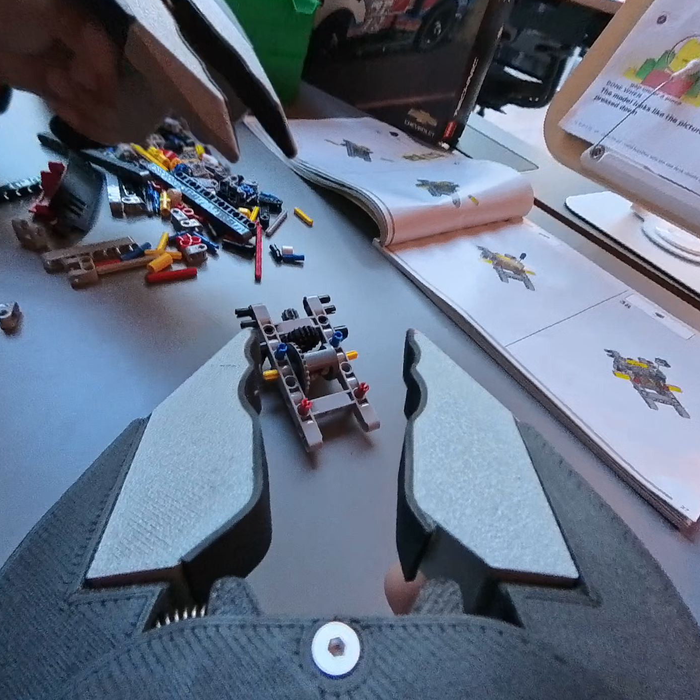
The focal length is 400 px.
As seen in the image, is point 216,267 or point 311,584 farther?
point 216,267

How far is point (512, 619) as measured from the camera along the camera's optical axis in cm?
5.7

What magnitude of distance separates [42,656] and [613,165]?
47.5cm

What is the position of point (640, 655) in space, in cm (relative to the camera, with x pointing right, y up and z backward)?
(3.8, -4.0, -5.3)

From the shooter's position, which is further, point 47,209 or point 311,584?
point 47,209

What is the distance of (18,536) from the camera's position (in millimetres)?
143

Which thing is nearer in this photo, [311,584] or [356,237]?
[311,584]

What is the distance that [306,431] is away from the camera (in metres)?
0.19

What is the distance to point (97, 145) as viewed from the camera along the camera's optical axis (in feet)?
0.86

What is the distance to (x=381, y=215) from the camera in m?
0.32

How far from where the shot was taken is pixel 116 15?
0.577 ft

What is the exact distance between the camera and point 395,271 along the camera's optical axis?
322 millimetres

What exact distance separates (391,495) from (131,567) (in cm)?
14.5

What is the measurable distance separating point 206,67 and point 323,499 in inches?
9.55

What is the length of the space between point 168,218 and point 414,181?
8.91 inches

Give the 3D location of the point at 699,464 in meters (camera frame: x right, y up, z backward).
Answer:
(0.205, -0.068, -0.244)

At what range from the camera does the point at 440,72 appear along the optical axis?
49.9 cm

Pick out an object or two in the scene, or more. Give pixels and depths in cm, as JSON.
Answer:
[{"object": "open instruction booklet", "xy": [582, 333], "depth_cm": 31.1}, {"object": "green bin", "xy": [275, 15], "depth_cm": 44.8}, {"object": "grey table", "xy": [9, 411], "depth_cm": 17.5}]
